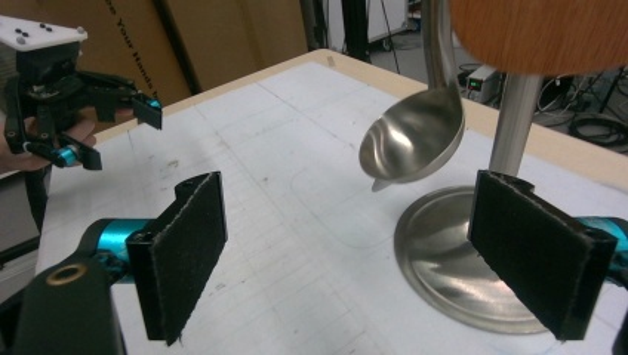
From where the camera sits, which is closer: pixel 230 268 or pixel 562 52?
pixel 562 52

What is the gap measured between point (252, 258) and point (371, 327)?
4.95 inches

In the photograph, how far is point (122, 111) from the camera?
354 millimetres

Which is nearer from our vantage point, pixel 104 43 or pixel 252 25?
pixel 104 43

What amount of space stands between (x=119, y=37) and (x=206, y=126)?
116.9 centimetres

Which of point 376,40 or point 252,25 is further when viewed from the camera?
point 376,40

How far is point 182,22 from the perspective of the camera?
1.615 metres

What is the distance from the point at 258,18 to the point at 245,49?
0.617 feet

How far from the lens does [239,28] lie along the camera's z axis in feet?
5.879

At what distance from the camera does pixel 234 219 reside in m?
0.347

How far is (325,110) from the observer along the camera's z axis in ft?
1.653

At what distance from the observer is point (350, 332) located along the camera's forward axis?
235mm

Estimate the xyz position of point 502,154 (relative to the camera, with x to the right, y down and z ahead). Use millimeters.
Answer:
(125, -15, 211)

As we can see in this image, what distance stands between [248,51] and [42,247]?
5.653ft

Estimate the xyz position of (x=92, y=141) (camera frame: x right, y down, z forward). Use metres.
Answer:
(-0.260, -0.042, 0.375)

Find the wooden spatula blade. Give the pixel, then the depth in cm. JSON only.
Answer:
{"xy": [539, 28], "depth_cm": 11.2}

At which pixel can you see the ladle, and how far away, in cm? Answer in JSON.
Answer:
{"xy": [415, 136], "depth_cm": 19.3}

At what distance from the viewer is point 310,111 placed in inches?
19.93

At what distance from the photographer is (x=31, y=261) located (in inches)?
49.91
